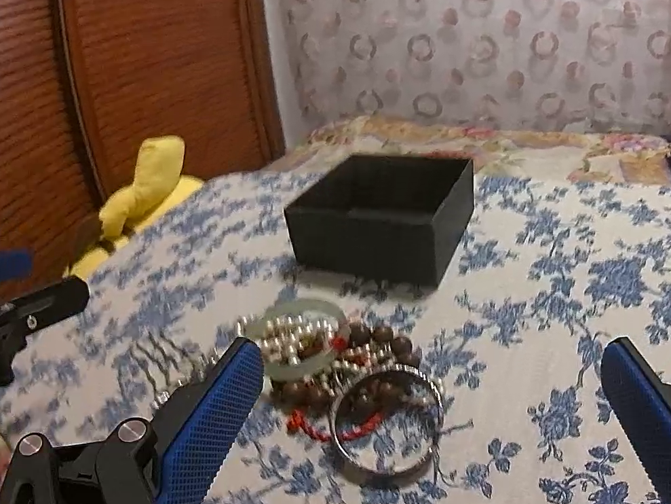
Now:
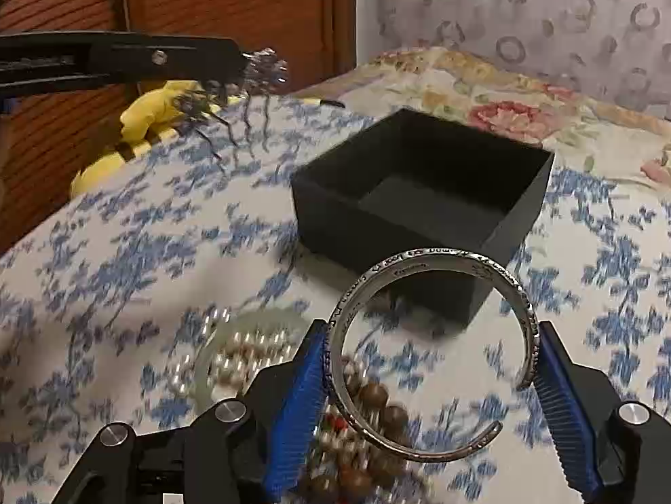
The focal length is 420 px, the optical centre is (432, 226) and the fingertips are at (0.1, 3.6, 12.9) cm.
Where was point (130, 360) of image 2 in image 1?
[178, 371]
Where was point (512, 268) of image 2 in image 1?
[461, 247]
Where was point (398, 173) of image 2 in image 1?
[357, 206]
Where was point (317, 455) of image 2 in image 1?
[350, 381]
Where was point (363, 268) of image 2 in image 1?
[351, 266]
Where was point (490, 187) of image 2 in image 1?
[431, 197]
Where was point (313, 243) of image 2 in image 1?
[308, 261]
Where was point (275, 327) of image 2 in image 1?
[296, 313]
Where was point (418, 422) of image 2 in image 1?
[419, 350]
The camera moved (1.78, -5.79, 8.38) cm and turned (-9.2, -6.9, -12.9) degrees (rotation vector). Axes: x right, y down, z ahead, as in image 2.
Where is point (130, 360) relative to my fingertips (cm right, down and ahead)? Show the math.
Same point in image 1: (178, 371)
Lens distortion: too large to triangulate
Estimated depth: about 19.3 cm
Right of the camera: about -18.0 cm
Down from the camera: about 8.0 cm
From the fingertips = (right, down, depth) - fingertips = (-18.0, 8.0, 19.3) - (0.1, 3.6, 12.9) = (-18.1, 4.4, 6.4) cm
Would closing now pinch that exact spot? no
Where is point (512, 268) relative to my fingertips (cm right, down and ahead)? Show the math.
Same point in image 1: (461, 247)
Lens distortion: small
Corrected for the turn = (461, 247) rotated by (9.2, 6.9, 12.9) degrees = (514, 192)
Parallax in y = 192 - 268 = -76 px
Pixels from centre = 192 - 226 = -34 px
Depth = (focal length * move down - pixels from centre * move ahead) / parallax = (420 * (-5.79) - (-34) * 8.38) / (-76) = (-2431.8 - (-284.92)) / (-76) = -2146.88 / (-76) = 28.2 cm
Right of the camera: about 5.5 cm
Down from the camera: about 2.9 cm
From the fingertips = (right, down, depth) - fingertips = (5.5, 2.9, 28.2) - (0.1, 3.6, 12.9) = (5.4, -0.7, 15.3) cm
Would closing now pinch that exact spot? no
